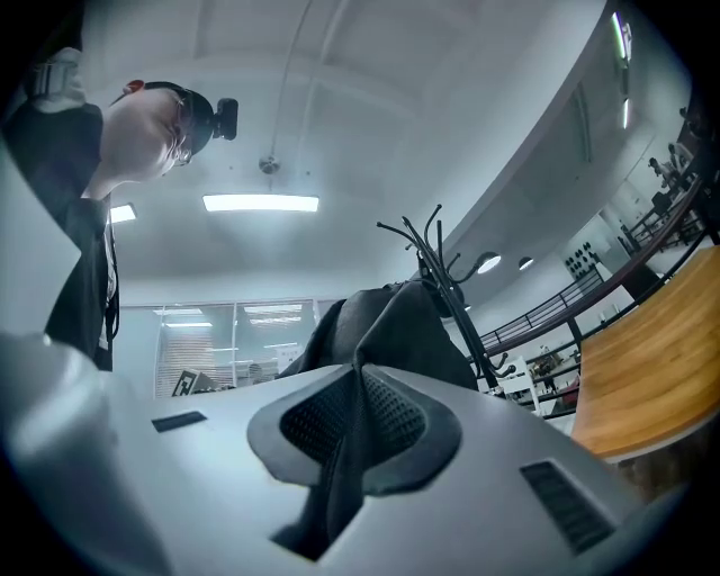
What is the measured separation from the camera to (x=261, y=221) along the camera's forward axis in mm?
2216

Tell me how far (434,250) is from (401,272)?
0.74 m

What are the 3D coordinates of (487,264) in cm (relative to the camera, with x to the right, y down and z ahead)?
(238.9, -33.0, 277.1)

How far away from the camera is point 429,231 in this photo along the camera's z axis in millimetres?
1971

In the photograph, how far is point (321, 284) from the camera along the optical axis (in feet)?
8.70

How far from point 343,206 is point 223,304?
2.31m

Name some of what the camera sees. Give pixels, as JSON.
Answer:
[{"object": "coat rack", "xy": [437, 255]}, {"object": "backpack", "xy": [387, 325]}]

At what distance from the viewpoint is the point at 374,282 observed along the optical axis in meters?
3.05

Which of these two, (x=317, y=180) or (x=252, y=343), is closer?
(x=252, y=343)

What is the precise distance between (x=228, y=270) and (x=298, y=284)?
3.609ft

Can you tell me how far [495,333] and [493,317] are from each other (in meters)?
0.65

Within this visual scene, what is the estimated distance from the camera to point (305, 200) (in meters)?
1.64

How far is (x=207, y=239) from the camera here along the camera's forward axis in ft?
6.65

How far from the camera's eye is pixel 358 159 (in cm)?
213.5

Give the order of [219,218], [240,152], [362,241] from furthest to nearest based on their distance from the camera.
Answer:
[362,241] → [219,218] → [240,152]

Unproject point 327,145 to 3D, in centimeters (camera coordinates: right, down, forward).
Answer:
(-43.5, -181.7, 188.7)

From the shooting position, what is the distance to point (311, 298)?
2434mm
